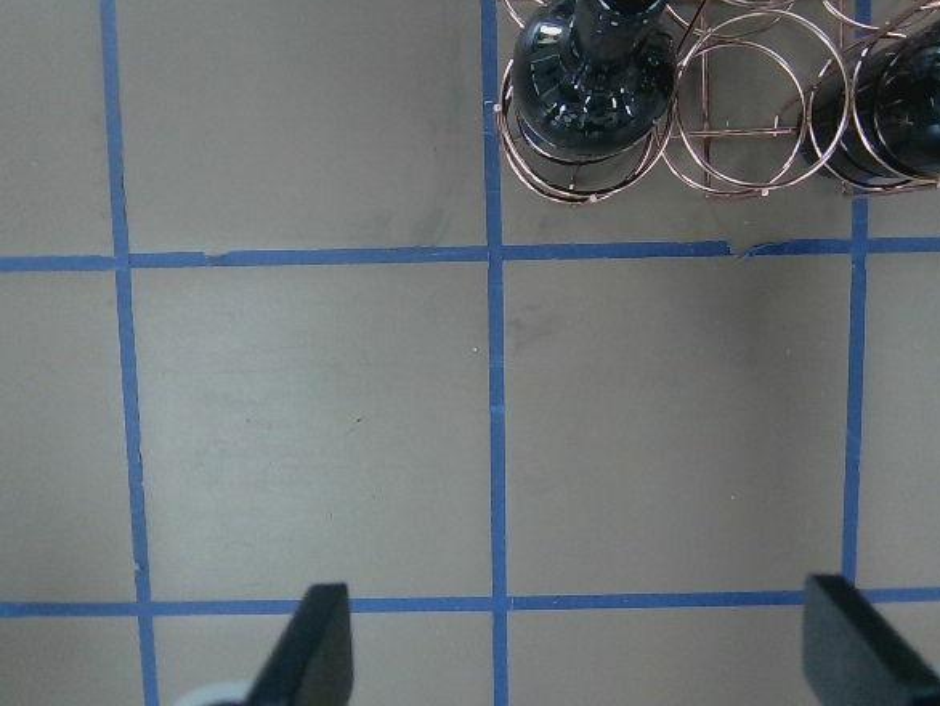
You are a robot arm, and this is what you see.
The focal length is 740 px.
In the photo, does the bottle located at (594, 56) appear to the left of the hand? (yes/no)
no
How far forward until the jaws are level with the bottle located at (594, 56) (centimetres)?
12.8 centimetres
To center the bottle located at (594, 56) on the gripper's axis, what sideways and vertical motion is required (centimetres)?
1.6 centimetres to the right, 14.5 centimetres up
